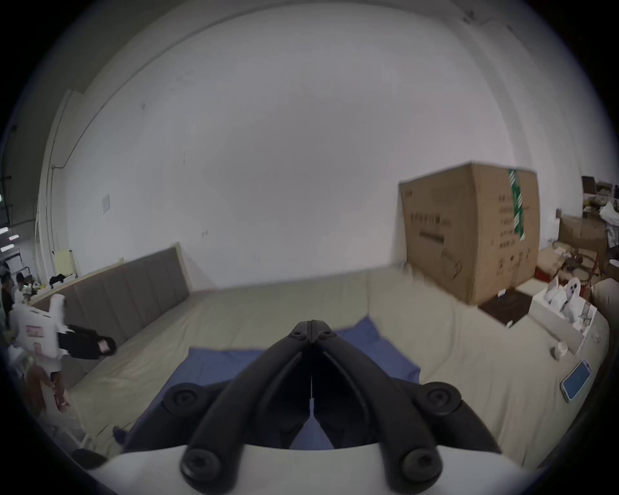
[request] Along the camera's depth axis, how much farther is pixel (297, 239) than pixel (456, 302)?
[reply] approximately 0.553 m
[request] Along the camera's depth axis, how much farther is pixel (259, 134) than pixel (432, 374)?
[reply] approximately 0.666 m
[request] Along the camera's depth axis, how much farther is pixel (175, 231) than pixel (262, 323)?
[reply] approximately 0.441 m
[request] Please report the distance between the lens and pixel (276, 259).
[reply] approximately 1.103 m
